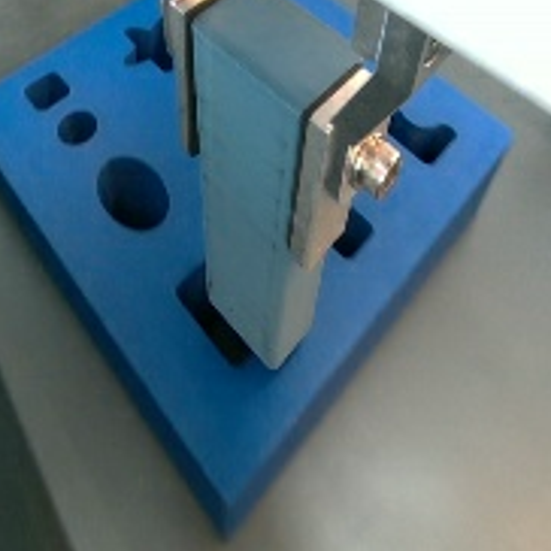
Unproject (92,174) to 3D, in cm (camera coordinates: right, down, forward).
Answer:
(-9.5, -4.0, 23.8)

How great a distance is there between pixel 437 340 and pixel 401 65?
19.1 centimetres

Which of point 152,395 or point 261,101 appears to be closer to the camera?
point 261,101

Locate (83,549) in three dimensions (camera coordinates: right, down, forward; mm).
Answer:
(-85, 92, 202)

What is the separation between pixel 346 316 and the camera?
0.706 ft

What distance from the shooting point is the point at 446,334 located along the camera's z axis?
275mm

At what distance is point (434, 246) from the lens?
24.8 cm

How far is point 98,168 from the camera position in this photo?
240 mm

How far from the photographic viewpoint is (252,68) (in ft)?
0.39

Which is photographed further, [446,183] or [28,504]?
[446,183]

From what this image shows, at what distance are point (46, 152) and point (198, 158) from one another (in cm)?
8.1

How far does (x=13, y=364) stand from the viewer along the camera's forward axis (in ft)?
0.78

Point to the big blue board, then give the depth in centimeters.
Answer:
[152, 249], 22.0 centimeters

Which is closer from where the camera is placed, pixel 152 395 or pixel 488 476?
pixel 152 395

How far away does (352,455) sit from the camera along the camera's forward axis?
237mm

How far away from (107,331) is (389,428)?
143 millimetres

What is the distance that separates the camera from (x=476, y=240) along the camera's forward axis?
1.012ft

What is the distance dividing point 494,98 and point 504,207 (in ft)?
0.29
